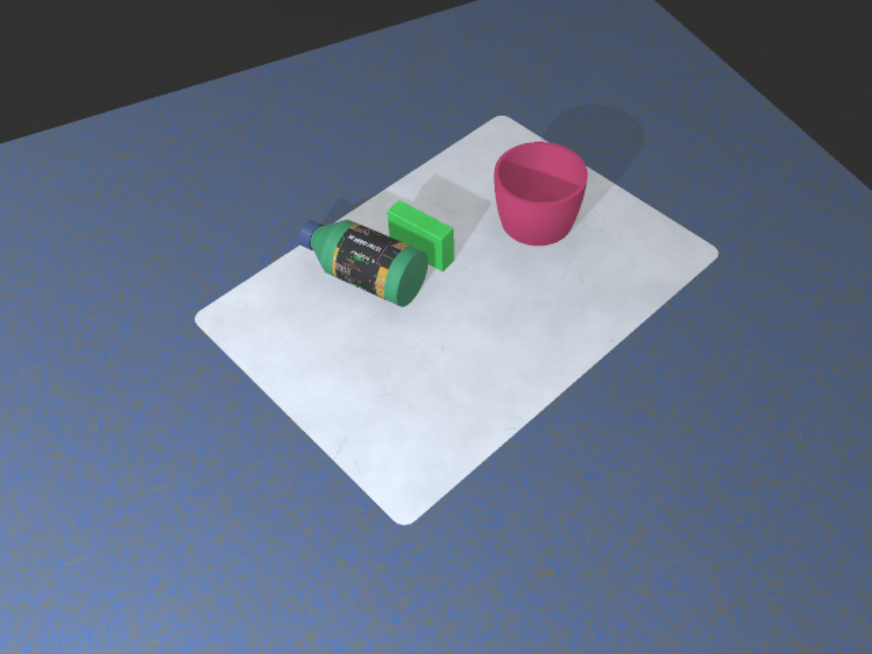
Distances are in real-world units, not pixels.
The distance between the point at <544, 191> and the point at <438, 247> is 0.163 meters.
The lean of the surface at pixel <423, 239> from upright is 1°.
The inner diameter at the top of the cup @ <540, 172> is 0.089 meters.
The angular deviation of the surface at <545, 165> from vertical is 6°.
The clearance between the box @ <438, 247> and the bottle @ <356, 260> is 0.016 meters.
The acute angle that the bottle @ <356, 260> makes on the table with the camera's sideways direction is 31°.
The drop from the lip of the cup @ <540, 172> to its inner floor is 0.065 meters.
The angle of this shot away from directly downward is 38°.
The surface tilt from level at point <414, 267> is 89°.
